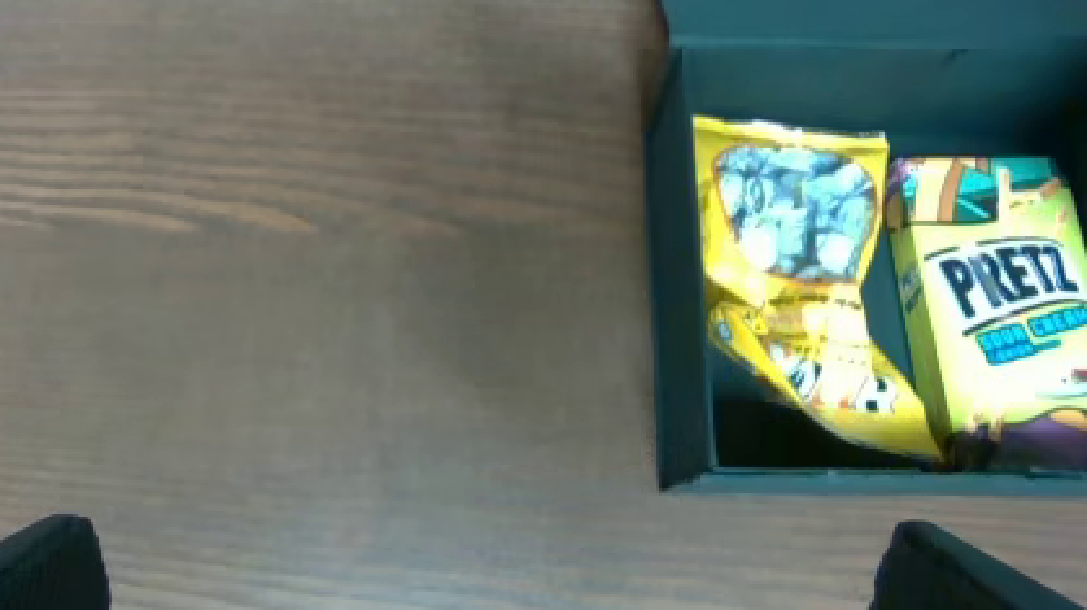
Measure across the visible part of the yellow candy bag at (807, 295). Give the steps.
Physical size ≈ 14.4 cm
Edge pixels: (779, 125), (831, 432)
Apparent size = √((831 - 779)² + (432 - 125)²) = 311 px
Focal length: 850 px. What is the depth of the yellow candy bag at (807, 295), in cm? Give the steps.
Distance from the camera = focal length × physical size / apparent size = 850 × 14.4 / 311 = 39.4 cm
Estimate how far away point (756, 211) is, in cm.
37.8
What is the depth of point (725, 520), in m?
0.373
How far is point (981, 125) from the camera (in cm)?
41.4
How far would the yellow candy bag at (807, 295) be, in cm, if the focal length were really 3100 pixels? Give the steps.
Distance from the camera = focal length × physical size / apparent size = 3100 × 14.4 / 311 = 143.5 cm
